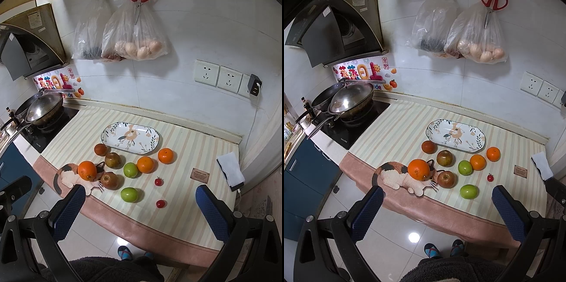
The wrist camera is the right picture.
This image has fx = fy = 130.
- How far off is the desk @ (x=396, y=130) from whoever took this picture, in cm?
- The depth is 68.4 cm.
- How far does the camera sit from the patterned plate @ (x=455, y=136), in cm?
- The camera is 61.7 cm from the patterned plate @ (x=455, y=136).
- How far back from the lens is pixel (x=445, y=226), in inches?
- About 15.0 in.
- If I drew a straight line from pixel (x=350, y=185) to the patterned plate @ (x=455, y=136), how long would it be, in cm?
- About 136.1 cm apart.
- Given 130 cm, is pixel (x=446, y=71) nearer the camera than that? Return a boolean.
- true
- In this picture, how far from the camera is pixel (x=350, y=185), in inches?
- It's roughly 52.4 in from the lens.
